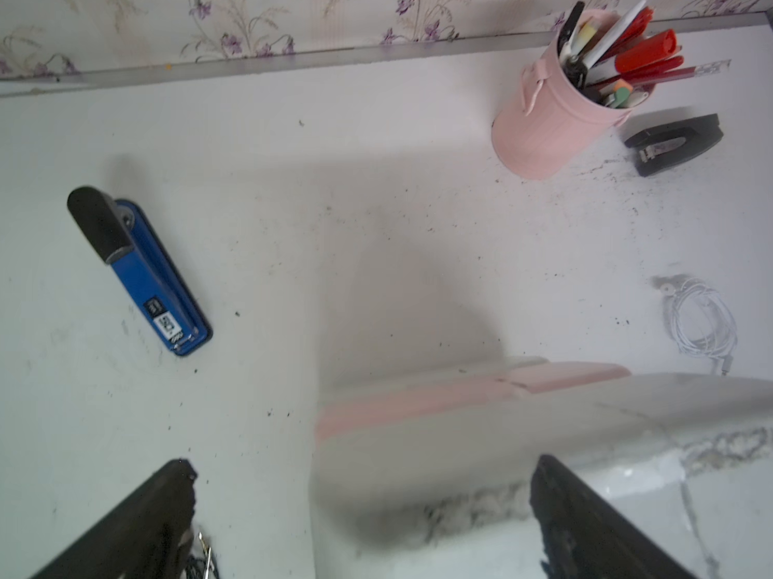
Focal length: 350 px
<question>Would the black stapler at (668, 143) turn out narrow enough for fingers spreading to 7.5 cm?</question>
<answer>Yes</answer>
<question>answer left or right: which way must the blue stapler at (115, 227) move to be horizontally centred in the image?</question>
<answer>Right</answer>
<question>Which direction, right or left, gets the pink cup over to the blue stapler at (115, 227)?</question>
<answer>Left</answer>
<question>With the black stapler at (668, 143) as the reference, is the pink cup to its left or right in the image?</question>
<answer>Left</answer>
